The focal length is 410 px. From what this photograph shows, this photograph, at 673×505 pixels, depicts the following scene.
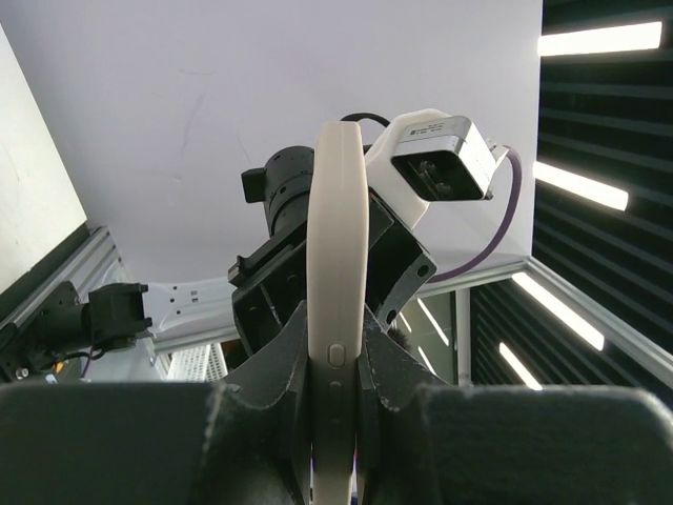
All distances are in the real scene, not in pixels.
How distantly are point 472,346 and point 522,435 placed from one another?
5128 mm

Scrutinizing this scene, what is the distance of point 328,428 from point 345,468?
1.5 cm

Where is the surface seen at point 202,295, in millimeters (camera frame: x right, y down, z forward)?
(-192, 50, 580)

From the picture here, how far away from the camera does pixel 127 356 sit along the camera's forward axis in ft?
2.580

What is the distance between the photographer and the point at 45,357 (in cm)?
54.7

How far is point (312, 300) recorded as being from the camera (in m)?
0.095

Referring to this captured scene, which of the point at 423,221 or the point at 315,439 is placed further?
the point at 423,221

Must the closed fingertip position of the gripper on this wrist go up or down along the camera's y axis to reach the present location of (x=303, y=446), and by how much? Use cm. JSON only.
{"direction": "down", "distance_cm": 2.2}

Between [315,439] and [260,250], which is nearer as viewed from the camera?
[315,439]

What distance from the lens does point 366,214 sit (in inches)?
3.62

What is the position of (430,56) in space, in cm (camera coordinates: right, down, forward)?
(17.5, -38.7, 78.2)

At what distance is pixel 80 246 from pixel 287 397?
0.817 meters

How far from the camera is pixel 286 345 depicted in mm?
98

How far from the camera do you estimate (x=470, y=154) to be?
0.687 feet

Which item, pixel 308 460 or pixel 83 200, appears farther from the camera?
pixel 83 200

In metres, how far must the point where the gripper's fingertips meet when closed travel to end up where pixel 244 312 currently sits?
0.090

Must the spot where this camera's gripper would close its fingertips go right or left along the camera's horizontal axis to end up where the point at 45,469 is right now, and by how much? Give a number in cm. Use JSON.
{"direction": "left", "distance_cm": 2.0}

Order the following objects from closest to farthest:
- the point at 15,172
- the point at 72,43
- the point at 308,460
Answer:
the point at 308,460 → the point at 15,172 → the point at 72,43

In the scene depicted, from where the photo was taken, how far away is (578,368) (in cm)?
297.1

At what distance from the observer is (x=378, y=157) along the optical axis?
232 millimetres

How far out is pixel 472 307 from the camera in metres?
4.630

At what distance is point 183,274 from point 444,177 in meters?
0.785

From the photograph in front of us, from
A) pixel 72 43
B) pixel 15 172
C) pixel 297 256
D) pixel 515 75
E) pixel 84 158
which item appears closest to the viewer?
pixel 297 256

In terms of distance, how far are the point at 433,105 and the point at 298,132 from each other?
0.908ft

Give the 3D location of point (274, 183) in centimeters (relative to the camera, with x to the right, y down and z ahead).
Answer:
(-4.4, -5.2, 28.3)

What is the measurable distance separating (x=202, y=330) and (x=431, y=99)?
0.692 m

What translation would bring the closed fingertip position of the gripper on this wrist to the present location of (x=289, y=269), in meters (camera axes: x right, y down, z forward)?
(-0.025, -0.011, 0.071)
